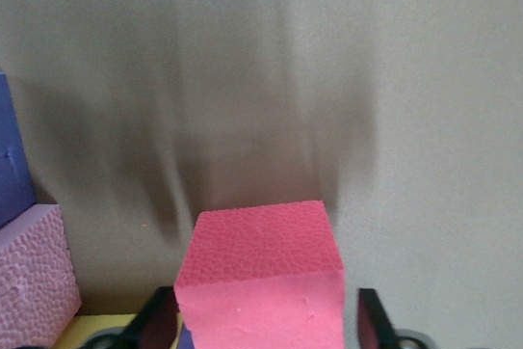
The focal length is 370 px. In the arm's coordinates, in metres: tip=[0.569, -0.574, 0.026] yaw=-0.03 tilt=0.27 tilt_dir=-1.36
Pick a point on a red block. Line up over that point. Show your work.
Red block: at (263, 300)
Where the gripper would land: (266, 315)
Gap right in the picture ≈ 0.000 m
Gap up in the picture ≈ 0.031 m
Picture right, in the arm's axes = (cos(yaw), sin(yaw)) = (cos(-0.03), sin(-0.03)) = (1.000, -0.030)
Picture up, in the arm's axes = (-sin(yaw), cos(yaw)) = (0.030, 1.000)
Move = gap right × picture right + gap up × picture up = 0.000 × (1.000, -0.030) + 0.031 × (0.030, 1.000) = (0.001, 0.031) m
Target = tip + move = (0.569, -0.574) + (0.001, 0.031) = (0.570, -0.543) m
Length of the move = √(0.001² + 0.031²) = 0.031 m
Already lined up (within 0.02 m)? 0.031 ≥ 0.02, so no
